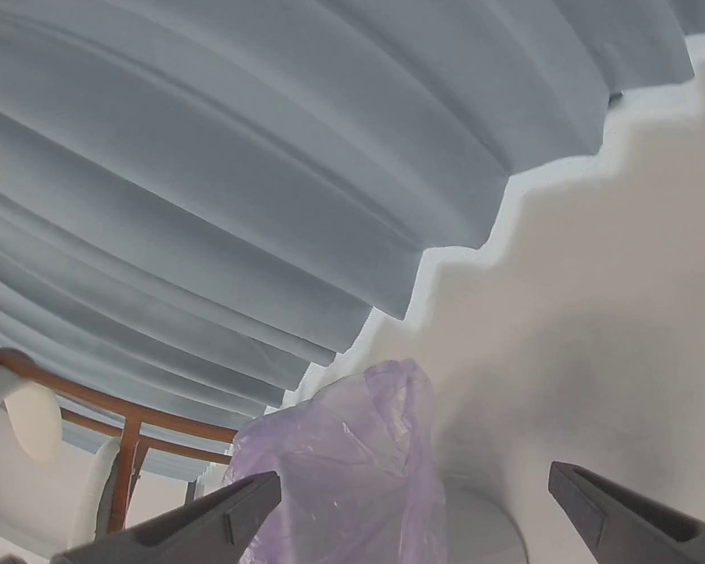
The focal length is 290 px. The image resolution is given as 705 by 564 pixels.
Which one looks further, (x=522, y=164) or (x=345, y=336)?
(x=345, y=336)

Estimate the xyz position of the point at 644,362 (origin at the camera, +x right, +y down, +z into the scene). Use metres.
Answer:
(0.254, 0.062, 0.169)

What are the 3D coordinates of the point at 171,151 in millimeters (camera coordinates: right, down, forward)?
(-256, -184, 378)

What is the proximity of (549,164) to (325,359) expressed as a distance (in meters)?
0.569

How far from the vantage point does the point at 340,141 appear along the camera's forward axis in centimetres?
34.6

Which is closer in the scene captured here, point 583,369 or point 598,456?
point 598,456

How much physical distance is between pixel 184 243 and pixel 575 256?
1.940 feet

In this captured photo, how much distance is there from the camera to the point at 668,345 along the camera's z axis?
0.155 m

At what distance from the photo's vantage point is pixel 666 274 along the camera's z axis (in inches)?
7.03

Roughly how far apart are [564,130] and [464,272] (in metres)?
0.253

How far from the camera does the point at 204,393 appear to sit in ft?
2.987

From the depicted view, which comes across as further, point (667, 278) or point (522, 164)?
point (522, 164)

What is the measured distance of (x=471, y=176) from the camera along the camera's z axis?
1.279 feet

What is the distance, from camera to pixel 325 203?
0.472 meters

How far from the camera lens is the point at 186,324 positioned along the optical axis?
65.8 centimetres

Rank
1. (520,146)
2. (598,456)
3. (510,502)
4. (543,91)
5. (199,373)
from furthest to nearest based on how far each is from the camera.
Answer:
(199,373)
(520,146)
(543,91)
(510,502)
(598,456)

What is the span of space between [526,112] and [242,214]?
0.391 m

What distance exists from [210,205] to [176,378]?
736 millimetres

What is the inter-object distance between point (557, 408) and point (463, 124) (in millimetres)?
391

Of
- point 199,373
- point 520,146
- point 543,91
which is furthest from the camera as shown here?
point 199,373

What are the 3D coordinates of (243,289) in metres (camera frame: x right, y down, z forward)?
(-0.201, 0.010, 0.541)

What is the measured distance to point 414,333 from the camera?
486mm

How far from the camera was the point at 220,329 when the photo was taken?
68.4cm
